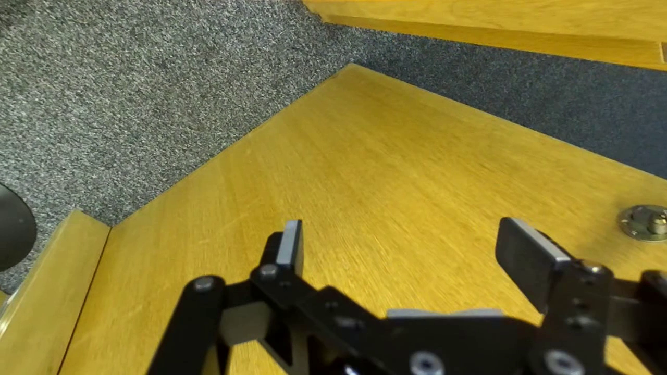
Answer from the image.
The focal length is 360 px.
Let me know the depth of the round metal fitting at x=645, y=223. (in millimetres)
About 357 millimetres.
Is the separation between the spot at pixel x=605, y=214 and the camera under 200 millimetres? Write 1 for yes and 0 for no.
0
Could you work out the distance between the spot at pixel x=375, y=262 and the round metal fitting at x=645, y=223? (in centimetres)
About 29.6 centimetres.
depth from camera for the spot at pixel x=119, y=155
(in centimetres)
About 103.6 centimetres.
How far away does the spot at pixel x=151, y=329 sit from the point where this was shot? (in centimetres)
About 64.2 centimetres.
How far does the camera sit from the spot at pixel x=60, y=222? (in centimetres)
About 106.5 centimetres.
